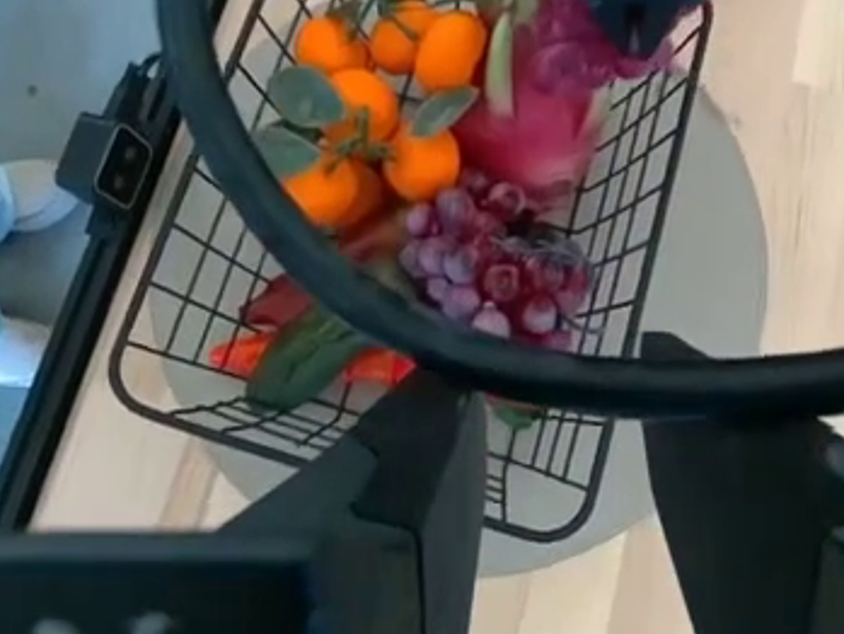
Would a ruler show the orange at pixel (451,52) as wider than 6 centimetres? Reply YES or NO.
NO
What distance is the orange at pixel (451,52) from the camera at? Round it.
39 centimetres.
